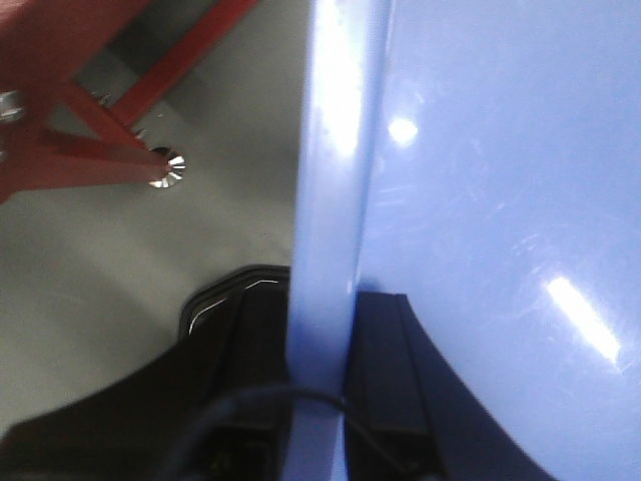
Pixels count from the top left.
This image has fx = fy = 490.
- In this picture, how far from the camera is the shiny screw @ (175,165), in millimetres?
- 1064mm
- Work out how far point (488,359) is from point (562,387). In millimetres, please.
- 28mm
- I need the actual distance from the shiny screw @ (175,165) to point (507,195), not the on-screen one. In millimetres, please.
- 981mm
